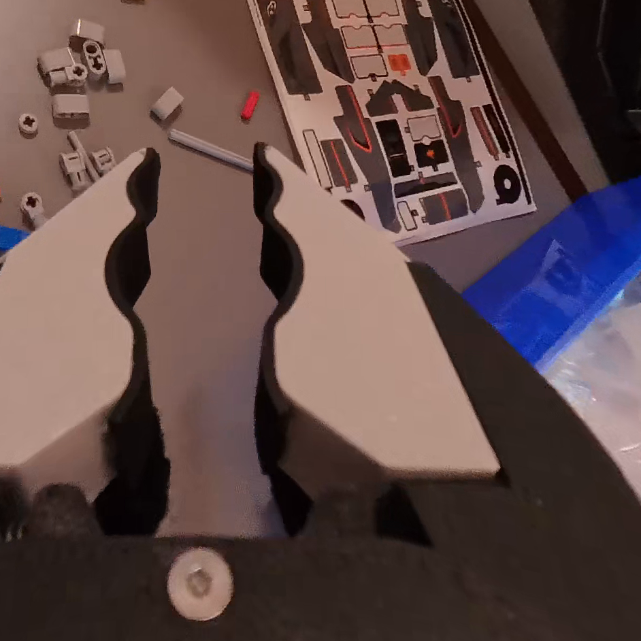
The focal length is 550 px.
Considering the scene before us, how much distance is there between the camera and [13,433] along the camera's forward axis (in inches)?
2.51

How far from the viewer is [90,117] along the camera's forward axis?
20.7 cm

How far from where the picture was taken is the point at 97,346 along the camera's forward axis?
0.246ft

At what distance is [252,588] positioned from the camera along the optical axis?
5.5 centimetres

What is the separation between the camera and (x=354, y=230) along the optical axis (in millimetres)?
104

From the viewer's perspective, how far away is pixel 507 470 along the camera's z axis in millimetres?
74

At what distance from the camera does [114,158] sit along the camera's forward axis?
208 millimetres

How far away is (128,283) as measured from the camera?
3.91 inches
